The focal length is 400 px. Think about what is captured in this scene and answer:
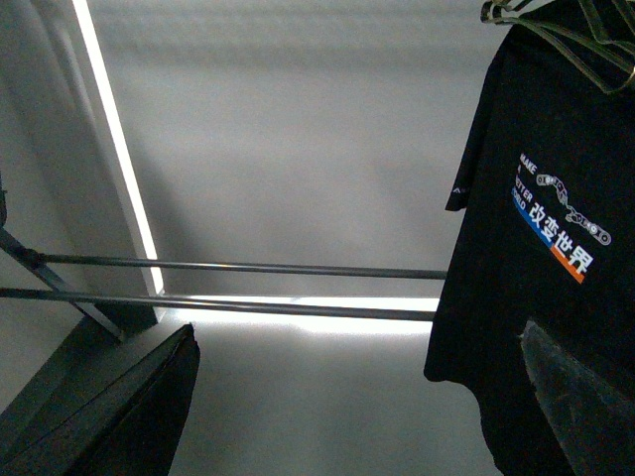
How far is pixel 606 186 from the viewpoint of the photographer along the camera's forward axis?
44.0 cm

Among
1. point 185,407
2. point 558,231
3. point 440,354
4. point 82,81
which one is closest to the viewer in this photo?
point 185,407

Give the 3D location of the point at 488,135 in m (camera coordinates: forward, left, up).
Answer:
(0.654, -0.284, 0.179)

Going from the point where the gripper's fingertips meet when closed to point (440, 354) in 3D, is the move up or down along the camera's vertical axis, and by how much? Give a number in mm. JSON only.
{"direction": "down", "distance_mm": 241}

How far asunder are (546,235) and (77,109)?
1.59 m

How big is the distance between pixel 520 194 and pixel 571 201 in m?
0.11

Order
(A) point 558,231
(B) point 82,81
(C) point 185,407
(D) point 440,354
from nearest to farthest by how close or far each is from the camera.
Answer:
1. (C) point 185,407
2. (A) point 558,231
3. (D) point 440,354
4. (B) point 82,81

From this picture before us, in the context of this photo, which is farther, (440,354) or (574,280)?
(440,354)

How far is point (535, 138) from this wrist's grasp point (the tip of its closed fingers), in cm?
57.7

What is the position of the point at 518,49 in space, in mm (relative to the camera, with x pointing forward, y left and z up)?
(580, -297, 288)

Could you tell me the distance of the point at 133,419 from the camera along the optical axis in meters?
0.07

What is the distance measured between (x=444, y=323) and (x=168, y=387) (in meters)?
0.85

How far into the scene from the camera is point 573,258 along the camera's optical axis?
49.5 cm

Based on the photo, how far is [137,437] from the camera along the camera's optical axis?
73 mm

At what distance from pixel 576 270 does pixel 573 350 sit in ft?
1.60

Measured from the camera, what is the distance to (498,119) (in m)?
0.64

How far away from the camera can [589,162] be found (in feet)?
1.52

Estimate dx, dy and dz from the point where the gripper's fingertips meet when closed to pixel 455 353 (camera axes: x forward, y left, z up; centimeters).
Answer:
(78.5, -30.3, -22.7)

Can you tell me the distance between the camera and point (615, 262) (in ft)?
1.40

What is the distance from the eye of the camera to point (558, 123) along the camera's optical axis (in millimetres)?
514

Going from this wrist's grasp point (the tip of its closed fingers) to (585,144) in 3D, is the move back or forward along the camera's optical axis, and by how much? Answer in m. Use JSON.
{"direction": "forward", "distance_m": 0.365}

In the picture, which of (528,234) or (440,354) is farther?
(440,354)

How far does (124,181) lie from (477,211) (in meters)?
1.44

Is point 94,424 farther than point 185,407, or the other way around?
point 185,407

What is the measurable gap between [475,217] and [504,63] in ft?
0.82

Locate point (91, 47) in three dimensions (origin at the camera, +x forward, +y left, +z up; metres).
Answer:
(1.348, 0.779, 0.676)

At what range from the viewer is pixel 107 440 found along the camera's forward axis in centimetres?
6.6
